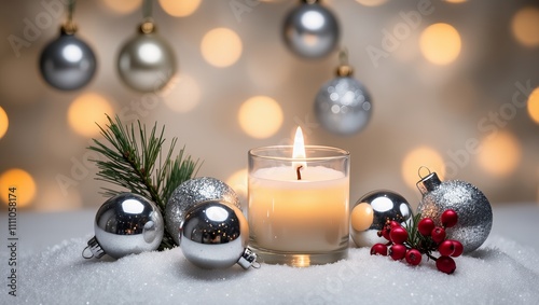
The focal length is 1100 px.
Query: Figure out the depth difference between the white matte ornament at <147, 61> and the closer lit candle at <299, 203>
In inches, please.
Result: 12.7 inches
Query: What is the depth value of the evergreen sprig at <141, 164> (inches)?
Result: 32.6 inches
Query: the surface at <465, 31> further from lens than the surface at <155, 236>
Yes or no?
Result: yes
Query: Estimate the distance between the camera and the glitter silver ornament at <461, 205>. In inches, please.
Result: 30.6 inches
